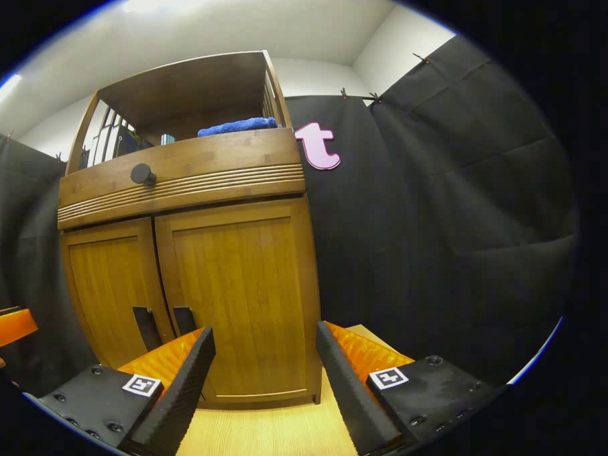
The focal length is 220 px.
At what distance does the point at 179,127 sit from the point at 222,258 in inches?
26.92

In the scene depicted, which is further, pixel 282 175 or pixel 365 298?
pixel 365 298

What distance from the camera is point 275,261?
0.350 m

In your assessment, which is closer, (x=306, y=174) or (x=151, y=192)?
(x=151, y=192)

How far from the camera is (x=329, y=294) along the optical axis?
0.921m

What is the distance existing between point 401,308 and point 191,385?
1.103m

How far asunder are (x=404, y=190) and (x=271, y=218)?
843 mm

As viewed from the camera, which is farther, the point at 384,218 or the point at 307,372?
the point at 384,218

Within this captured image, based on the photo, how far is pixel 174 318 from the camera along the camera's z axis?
12.06 inches

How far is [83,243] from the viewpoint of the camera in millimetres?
256

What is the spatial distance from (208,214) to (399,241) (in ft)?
2.939

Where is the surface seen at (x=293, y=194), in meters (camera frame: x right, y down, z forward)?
(-0.017, -0.066, 0.367)

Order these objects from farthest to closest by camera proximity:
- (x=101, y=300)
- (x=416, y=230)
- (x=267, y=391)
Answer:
(x=416, y=230) > (x=267, y=391) > (x=101, y=300)

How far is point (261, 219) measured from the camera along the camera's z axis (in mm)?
348

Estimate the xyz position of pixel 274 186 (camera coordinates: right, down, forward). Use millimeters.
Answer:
(-48, -80, 353)

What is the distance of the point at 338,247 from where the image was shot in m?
0.936

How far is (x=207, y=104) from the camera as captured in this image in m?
0.613

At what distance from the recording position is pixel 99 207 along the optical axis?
0.269m

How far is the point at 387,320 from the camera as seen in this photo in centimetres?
93.8

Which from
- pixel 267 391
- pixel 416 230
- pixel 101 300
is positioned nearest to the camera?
pixel 101 300

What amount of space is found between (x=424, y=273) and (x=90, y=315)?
1188mm

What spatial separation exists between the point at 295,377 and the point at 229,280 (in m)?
0.285

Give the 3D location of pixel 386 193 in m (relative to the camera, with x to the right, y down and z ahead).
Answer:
(0.406, -0.188, 0.982)
